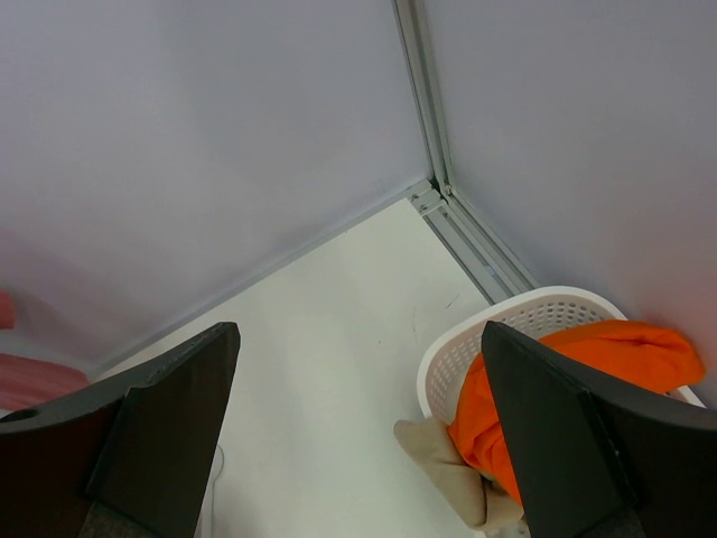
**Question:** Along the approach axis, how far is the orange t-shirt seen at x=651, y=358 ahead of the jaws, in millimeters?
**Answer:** 111 millimeters.

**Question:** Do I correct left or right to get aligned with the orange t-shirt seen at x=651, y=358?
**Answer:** Right.

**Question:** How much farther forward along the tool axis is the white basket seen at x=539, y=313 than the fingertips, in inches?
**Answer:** 8.7 inches.

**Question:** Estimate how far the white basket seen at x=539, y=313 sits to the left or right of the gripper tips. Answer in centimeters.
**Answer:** Right by 21.4 centimeters.

